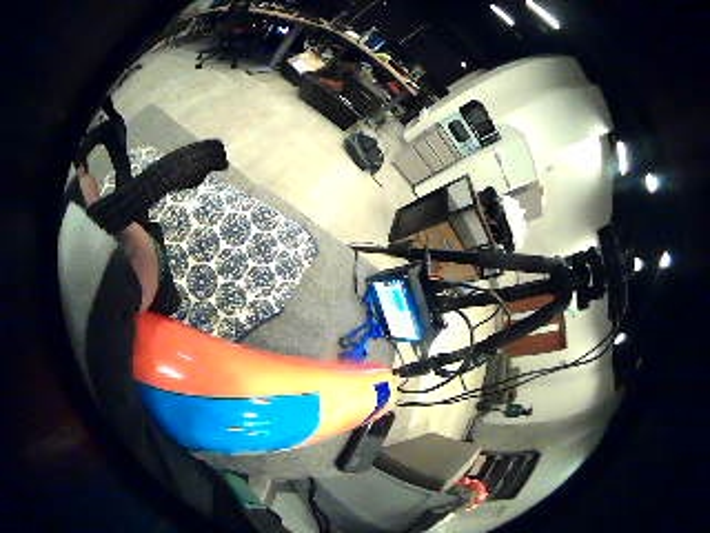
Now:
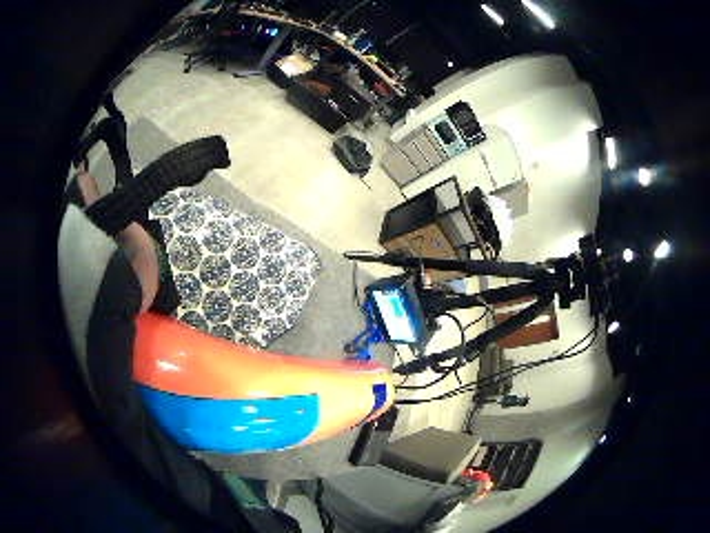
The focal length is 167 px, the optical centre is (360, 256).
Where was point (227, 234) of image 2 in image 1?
[218, 207]
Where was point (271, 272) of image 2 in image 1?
[262, 250]
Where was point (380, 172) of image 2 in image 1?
[392, 169]
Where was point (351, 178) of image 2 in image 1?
[362, 175]
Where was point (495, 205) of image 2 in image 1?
[509, 205]
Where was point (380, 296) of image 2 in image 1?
[381, 287]
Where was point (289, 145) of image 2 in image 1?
[300, 140]
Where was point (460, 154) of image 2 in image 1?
[473, 153]
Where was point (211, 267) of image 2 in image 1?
[200, 240]
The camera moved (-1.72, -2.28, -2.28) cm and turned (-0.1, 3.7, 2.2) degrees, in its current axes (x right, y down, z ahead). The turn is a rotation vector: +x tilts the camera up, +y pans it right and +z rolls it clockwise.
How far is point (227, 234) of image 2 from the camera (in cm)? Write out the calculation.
In image 1: (218, 207)
Lens distortion: too large to triangulate
Depth by eye ≈ 15.8 cm
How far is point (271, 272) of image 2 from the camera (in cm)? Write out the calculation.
In image 1: (262, 250)
Lens distortion: too large to triangulate
Depth by eye ≈ 20.0 cm
